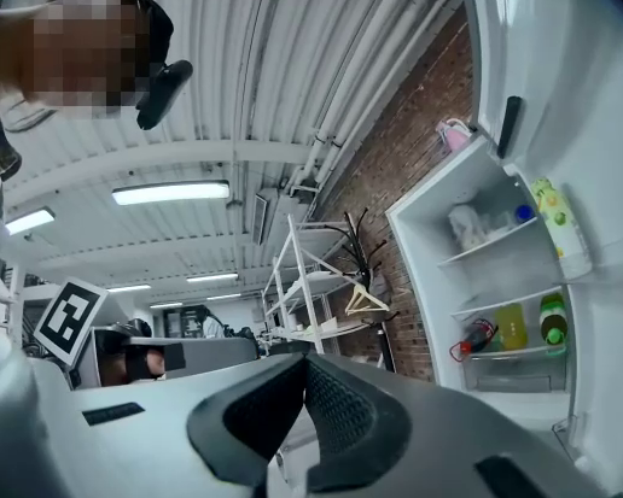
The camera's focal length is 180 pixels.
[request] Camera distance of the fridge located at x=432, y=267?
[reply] 0.65 m
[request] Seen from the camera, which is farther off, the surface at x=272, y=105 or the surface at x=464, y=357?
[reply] the surface at x=272, y=105
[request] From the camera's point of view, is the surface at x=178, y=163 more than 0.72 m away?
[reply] yep
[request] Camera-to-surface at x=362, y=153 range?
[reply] 1.65 m
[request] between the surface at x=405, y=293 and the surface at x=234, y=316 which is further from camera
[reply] the surface at x=234, y=316
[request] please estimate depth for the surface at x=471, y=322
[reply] 0.60 m
